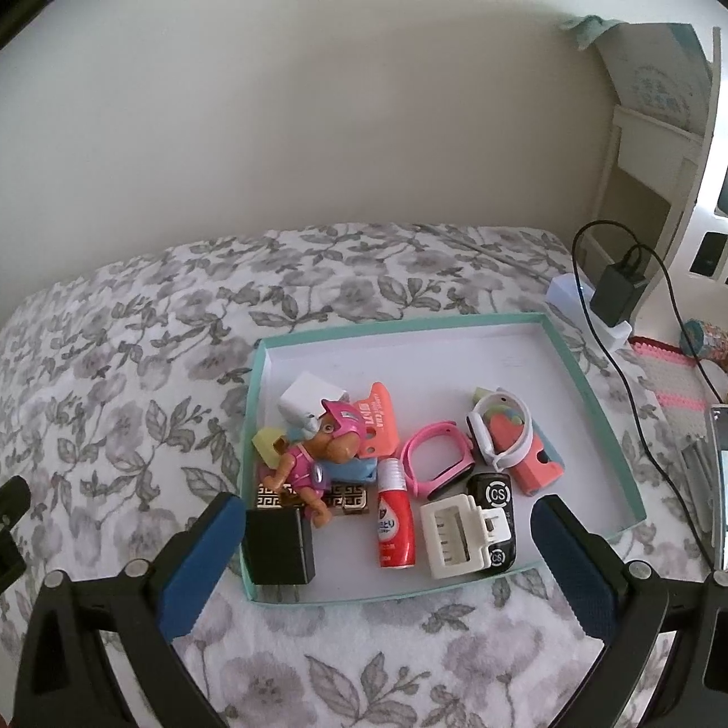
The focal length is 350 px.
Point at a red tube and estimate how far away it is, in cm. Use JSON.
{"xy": [394, 527], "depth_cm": 20.9}
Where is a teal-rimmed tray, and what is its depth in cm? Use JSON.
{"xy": [587, 395], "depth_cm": 27.6}
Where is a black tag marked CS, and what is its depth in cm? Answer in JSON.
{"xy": [497, 493], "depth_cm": 21.7}
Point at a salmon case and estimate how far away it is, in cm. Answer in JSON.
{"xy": [539, 465], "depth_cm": 23.6}
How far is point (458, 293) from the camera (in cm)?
38.8
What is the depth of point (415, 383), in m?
0.310
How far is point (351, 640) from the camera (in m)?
0.185
